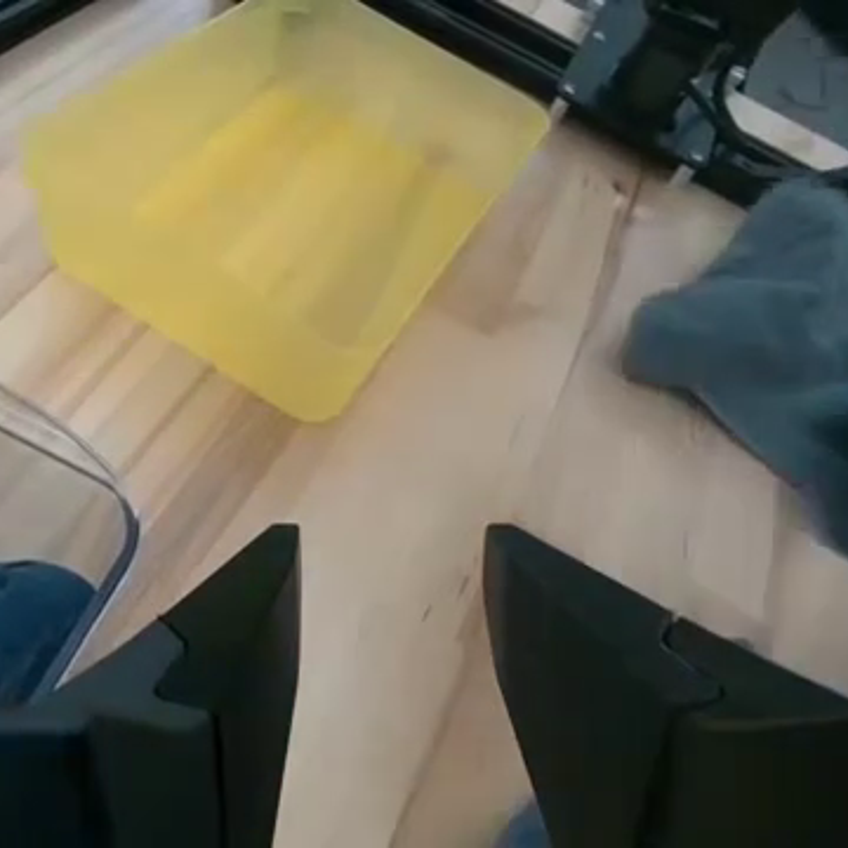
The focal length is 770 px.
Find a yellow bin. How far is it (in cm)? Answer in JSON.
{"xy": [269, 177], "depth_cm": 46.2}
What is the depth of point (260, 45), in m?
0.481
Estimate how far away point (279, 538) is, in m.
0.100
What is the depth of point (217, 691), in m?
0.062
